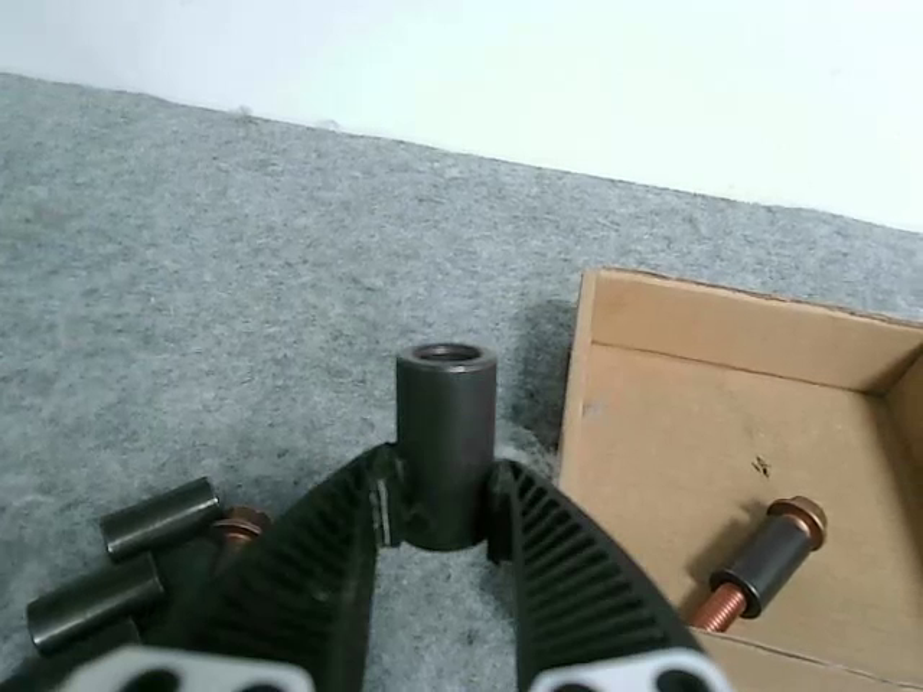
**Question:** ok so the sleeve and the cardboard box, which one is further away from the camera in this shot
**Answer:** cardboard box

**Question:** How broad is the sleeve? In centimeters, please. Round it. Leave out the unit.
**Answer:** 2

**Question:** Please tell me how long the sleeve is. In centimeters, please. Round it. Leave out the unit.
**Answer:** 4

